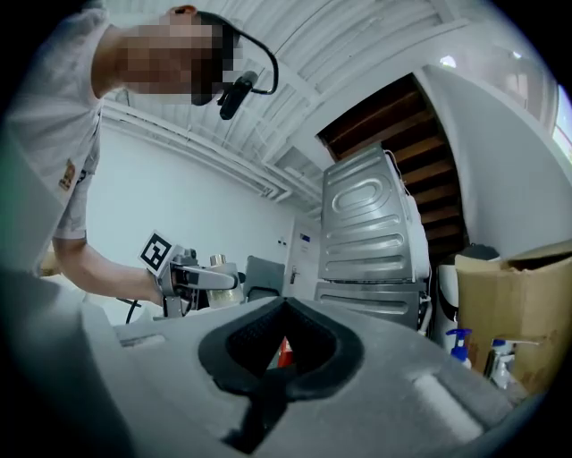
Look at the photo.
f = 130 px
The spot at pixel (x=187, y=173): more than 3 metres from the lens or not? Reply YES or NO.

NO

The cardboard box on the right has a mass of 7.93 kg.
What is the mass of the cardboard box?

7.93 kg

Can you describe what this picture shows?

A fisheye view past a dark gripper shows a person in a white shirt wearing a head-mounted device, in a white room with stacked metal-panelled appliances, a cardboard box and some bottles.

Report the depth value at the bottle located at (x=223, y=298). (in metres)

0.20 metres

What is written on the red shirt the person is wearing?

The person's shirt is white, not red.

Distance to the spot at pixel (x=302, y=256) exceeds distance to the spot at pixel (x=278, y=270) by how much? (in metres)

0.59 metres

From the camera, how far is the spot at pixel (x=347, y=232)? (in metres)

0.69 metres

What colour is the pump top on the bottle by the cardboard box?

The pump top is blue.

